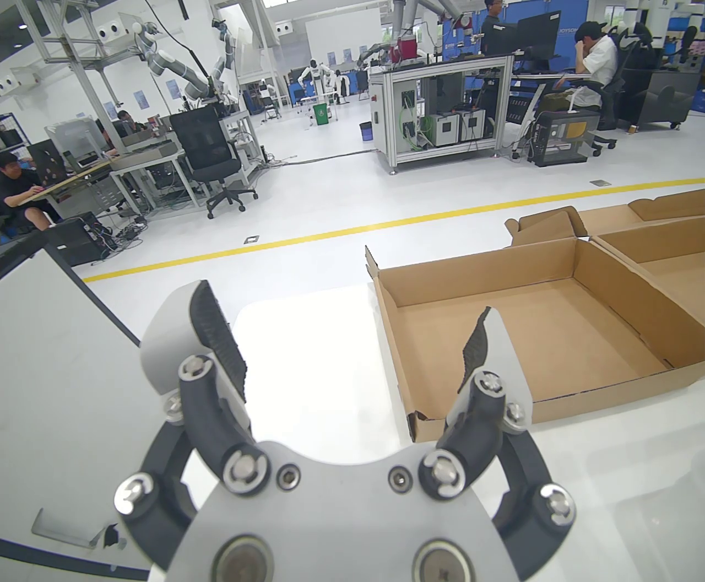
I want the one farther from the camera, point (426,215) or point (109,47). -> Point (109,47).
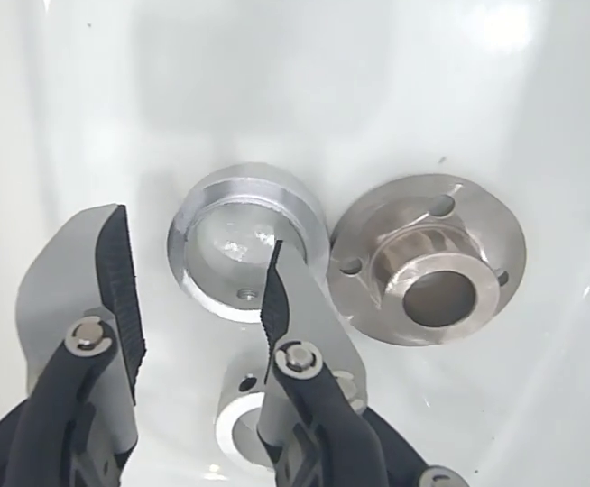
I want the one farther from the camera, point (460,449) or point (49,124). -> Point (460,449).
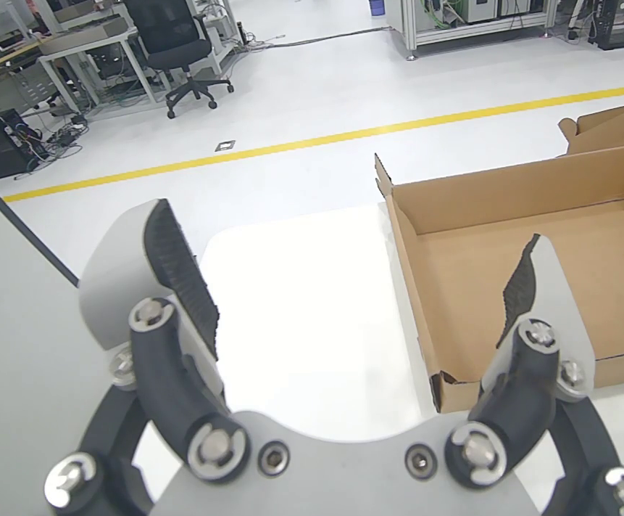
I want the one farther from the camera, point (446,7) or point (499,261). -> Point (446,7).
